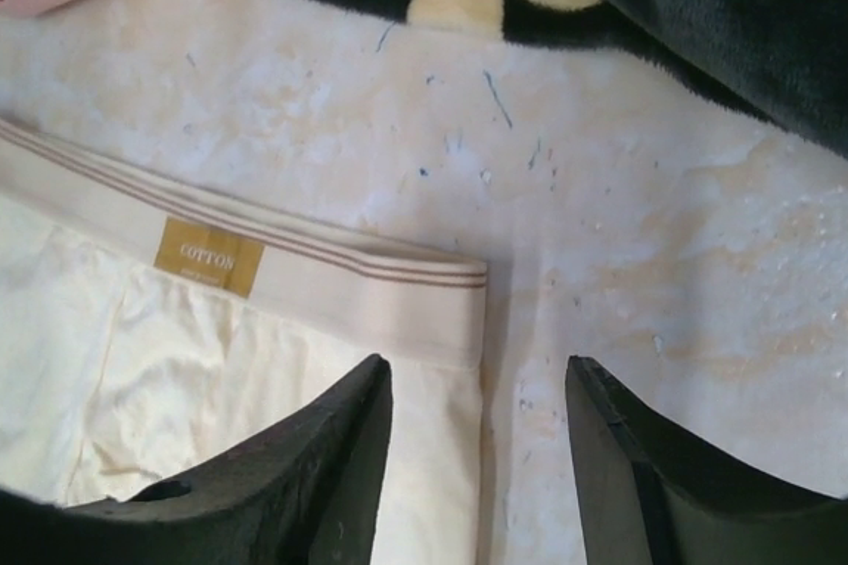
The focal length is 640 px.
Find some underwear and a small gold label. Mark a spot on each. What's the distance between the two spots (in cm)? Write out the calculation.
Underwear: at (145, 312), depth ≈ 29.2 cm
Small gold label: at (205, 252), depth ≈ 27.8 cm
Gap across the image ≈ 4.4 cm
Depth gap = 29.2 − 27.8 = 1.4 cm
Distance = √(gap across the image² + depth gap²) = √(4.4² + 1.4²) = 4.6 cm
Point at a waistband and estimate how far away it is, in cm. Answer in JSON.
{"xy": [382, 292], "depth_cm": 23.9}
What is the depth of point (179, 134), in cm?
28.7
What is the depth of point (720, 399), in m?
0.201
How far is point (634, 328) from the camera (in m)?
0.212
